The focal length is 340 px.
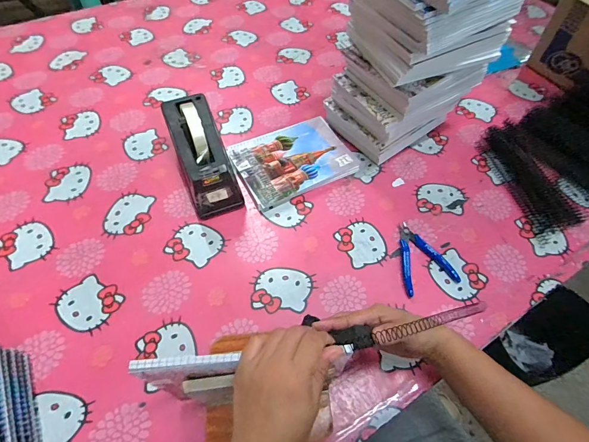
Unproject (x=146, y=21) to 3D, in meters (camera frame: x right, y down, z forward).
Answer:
(-0.391, -0.532, 0.933)

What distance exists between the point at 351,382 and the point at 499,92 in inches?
28.66

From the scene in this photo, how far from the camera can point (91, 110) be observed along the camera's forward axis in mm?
735

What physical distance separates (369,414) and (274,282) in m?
0.214

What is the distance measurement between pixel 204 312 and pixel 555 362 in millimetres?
1187

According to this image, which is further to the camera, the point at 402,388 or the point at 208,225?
the point at 208,225

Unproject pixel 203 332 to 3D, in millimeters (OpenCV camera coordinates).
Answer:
(-123, 153, 475)

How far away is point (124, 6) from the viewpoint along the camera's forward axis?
0.973 m

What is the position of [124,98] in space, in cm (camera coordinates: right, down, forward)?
(-36.2, -26.2, 75.4)

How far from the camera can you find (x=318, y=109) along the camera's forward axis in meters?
0.726

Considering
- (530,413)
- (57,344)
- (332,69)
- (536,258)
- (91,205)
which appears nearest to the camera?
(530,413)

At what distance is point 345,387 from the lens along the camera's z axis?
431 millimetres

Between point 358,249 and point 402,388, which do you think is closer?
point 402,388

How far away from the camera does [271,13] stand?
95.5cm

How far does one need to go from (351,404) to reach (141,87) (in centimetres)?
75.1

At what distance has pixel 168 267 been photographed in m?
0.529

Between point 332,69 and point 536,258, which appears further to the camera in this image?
point 332,69

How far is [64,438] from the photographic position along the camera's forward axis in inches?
16.15

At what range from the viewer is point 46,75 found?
80.6 centimetres

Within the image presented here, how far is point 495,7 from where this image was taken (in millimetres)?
443

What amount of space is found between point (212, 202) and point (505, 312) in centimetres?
47.1

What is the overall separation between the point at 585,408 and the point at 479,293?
1124 millimetres

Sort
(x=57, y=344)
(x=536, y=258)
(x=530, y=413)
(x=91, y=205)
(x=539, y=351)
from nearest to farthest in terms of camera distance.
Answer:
(x=530, y=413) → (x=57, y=344) → (x=536, y=258) → (x=91, y=205) → (x=539, y=351)
